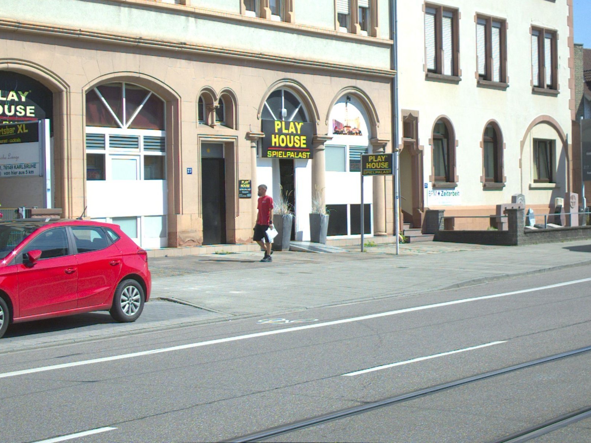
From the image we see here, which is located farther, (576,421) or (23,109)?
(23,109)

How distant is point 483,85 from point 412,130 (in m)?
4.52

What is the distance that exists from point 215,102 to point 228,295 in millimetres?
9546

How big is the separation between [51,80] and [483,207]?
18107mm

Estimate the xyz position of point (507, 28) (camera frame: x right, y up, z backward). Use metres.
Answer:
(7.00, 6.32, -41.88)

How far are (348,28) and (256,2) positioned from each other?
11.0 ft

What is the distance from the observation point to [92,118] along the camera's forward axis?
88.1 feet

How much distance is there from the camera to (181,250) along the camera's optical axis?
29.3 m

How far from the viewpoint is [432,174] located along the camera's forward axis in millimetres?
37834

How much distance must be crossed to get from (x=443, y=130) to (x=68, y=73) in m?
15.1

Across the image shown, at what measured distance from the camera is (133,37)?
2779cm

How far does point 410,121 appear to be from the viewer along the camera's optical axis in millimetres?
36800

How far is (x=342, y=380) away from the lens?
36.9 ft

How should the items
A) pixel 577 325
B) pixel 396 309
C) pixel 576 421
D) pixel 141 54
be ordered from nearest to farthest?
pixel 576 421 < pixel 577 325 < pixel 396 309 < pixel 141 54

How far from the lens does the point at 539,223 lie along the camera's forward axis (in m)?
40.8

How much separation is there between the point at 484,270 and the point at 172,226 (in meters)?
7.22

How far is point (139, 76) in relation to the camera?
28002 mm

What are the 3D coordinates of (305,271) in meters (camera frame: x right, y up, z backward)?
(0.21, -1.04, -26.38)

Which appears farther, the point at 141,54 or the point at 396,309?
the point at 141,54

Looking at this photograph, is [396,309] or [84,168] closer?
[396,309]

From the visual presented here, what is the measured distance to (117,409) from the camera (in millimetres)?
9922

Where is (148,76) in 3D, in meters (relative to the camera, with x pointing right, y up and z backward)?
(-3.28, 3.22, -28.14)

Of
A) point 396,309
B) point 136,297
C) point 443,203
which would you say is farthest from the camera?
point 443,203
